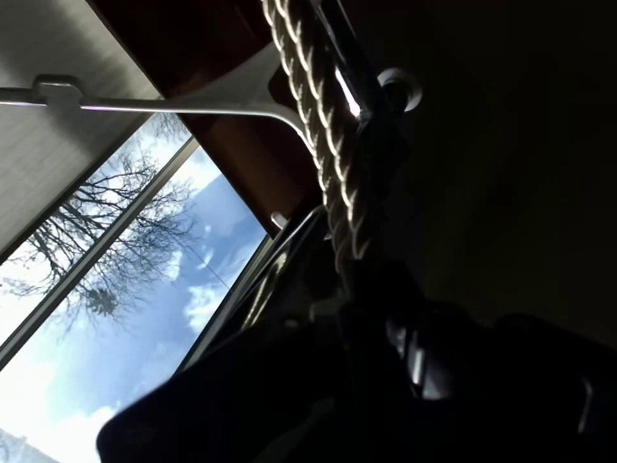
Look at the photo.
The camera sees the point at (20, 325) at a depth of 0.845 m.
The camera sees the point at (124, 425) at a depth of 0.084 m.
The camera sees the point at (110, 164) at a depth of 0.980 m.
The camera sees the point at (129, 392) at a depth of 1.035 m.
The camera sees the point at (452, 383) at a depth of 0.104 m.
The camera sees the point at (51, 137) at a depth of 0.819 m.
